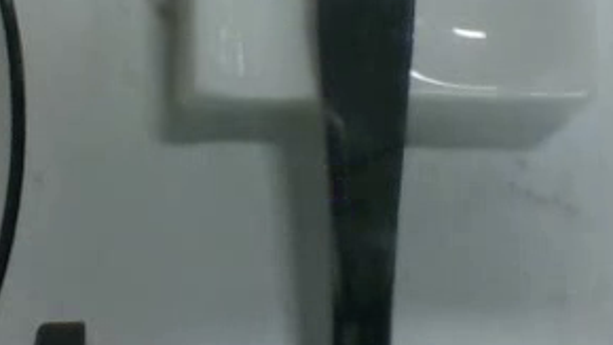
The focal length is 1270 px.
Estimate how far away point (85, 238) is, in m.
0.229
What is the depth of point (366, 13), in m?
0.220
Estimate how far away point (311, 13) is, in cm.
22.3
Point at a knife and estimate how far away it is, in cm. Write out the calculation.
Position in the image: (368, 111)
Edges: (319, 89), (408, 93)
Size in pixels = √((408 - 319)² + (93 - 89)²) = 89 px
True size ≈ 1.5 cm
Distance = focal length × true size / size in pixels = 1270 × 1.5 / 89 = 21.4 cm
